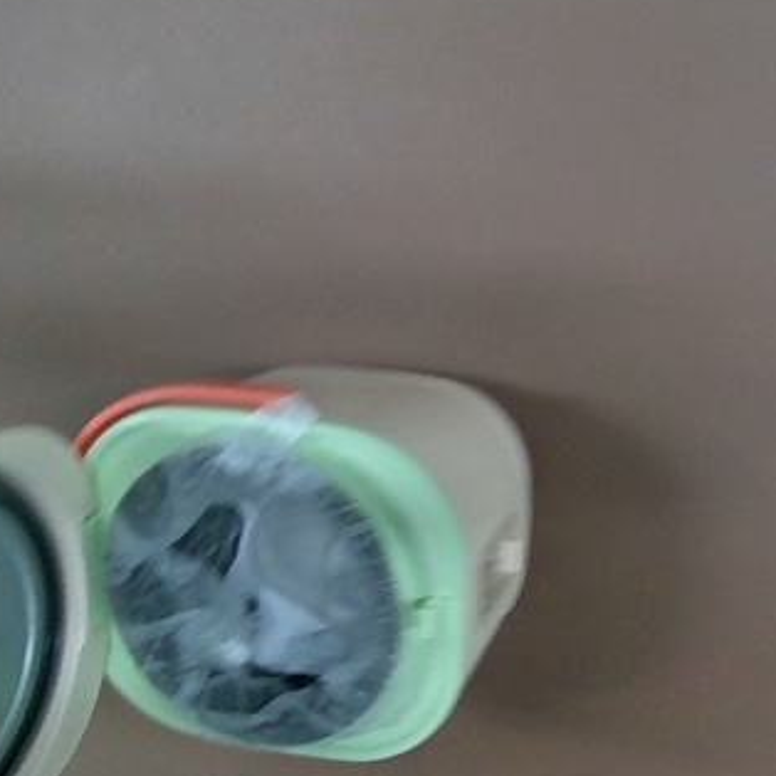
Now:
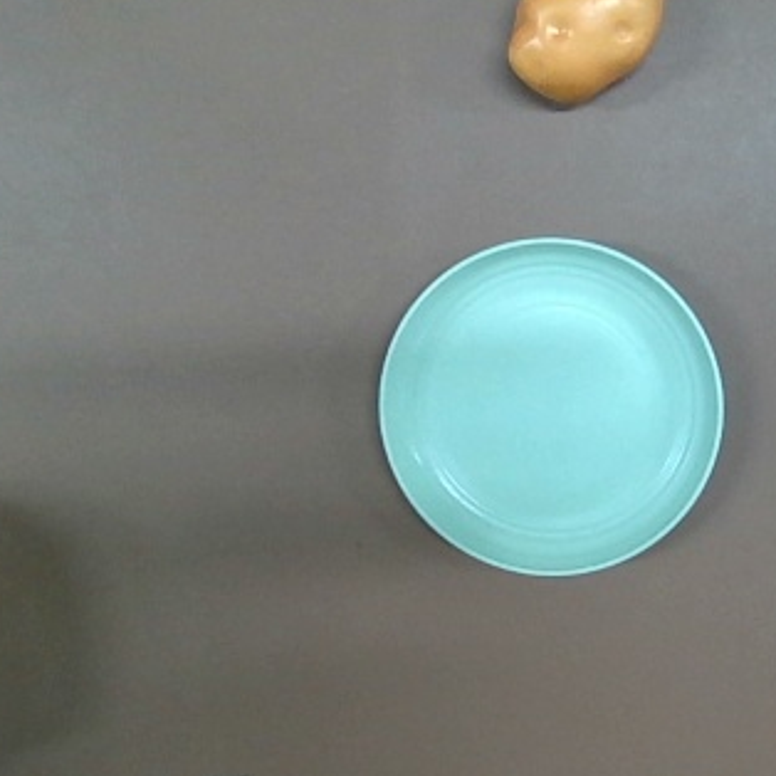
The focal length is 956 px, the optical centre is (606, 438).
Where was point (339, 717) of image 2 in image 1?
out of view
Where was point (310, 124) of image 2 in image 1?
out of view
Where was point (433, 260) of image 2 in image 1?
out of view
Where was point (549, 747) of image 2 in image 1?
out of view
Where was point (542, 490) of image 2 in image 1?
out of view
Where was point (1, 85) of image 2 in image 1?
out of view
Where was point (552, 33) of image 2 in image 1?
out of view
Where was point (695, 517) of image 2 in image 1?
out of view
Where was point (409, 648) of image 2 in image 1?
out of view
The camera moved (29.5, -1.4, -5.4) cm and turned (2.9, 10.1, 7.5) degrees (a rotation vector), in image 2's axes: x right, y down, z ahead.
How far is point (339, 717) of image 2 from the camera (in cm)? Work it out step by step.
Same point in image 1: out of view, so can't triangulate
Estimated depth ≈ 61.9 cm
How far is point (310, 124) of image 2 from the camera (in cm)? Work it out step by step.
Same point in image 1: out of view, so can't triangulate
Estimated depth ≈ 53.9 cm
